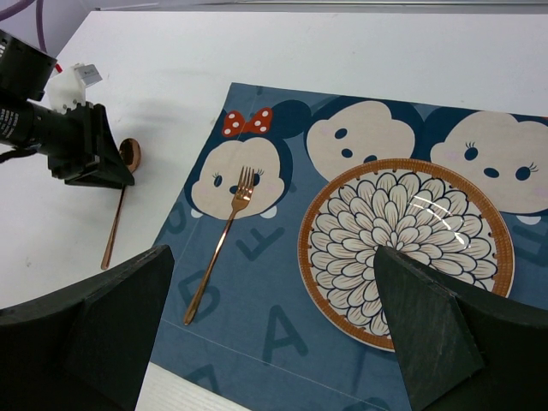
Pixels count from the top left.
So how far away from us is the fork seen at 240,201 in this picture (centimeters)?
Roughly 45.1 cm from the viewpoint.
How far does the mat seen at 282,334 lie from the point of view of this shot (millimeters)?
The camera is 362 mm from the mat seen at 282,334.
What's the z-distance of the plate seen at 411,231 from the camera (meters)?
The plate seen at 411,231 sits about 0.368 m away.
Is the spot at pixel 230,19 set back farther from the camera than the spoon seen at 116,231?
yes
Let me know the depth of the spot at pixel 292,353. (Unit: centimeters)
35.2 cm, roughly.
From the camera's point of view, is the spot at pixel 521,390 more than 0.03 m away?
yes
